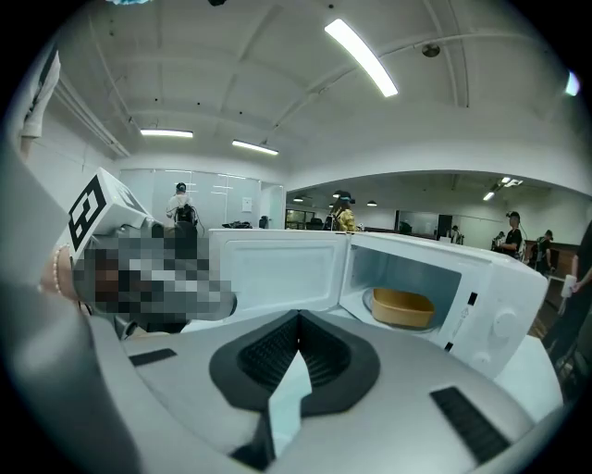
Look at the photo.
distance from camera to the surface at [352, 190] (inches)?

221in

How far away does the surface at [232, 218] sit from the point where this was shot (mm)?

4129mm

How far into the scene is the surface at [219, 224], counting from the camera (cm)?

392cm

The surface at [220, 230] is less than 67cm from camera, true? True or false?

true

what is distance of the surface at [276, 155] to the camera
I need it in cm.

450cm

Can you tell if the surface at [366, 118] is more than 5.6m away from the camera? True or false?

false

